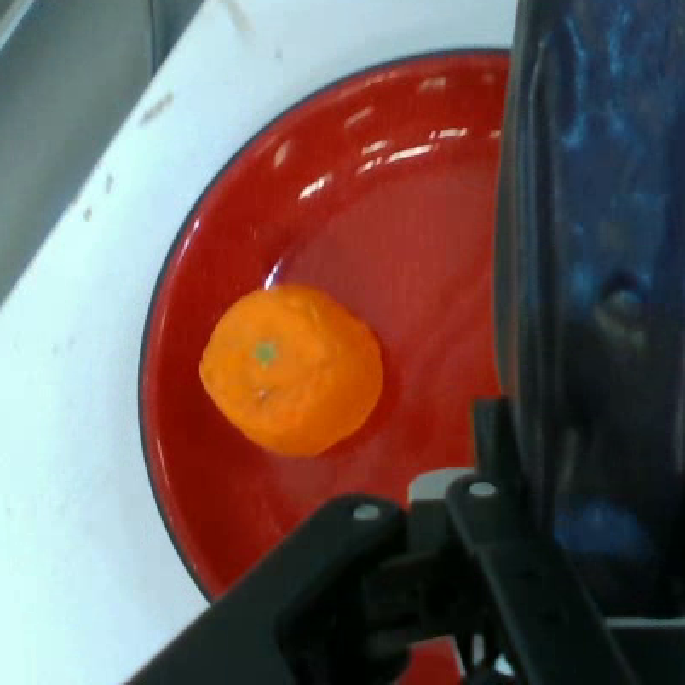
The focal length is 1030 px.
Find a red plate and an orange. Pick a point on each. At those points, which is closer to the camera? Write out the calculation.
Red plate: at (360, 198), depth ≈ 42.2 cm
Orange: at (292, 370), depth ≈ 35.7 cm
Comparison: 35.7 < 42.2
Closer to the camera: orange
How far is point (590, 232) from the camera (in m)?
0.139
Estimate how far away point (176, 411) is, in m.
0.383
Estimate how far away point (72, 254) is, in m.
0.451
